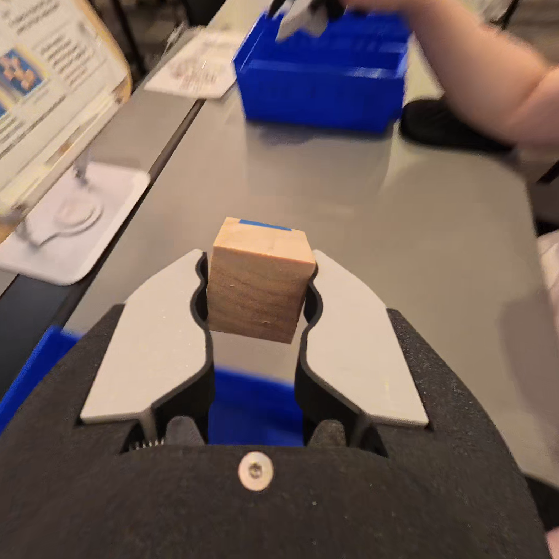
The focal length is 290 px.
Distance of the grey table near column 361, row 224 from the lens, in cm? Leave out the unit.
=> 42.7
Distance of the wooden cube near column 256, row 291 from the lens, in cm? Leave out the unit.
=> 11.4
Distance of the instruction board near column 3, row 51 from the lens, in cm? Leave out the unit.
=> 25.5
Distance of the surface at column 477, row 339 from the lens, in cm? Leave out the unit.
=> 34.8
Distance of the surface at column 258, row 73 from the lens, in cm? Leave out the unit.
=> 46.6
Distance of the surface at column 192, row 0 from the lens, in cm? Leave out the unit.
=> 97.7
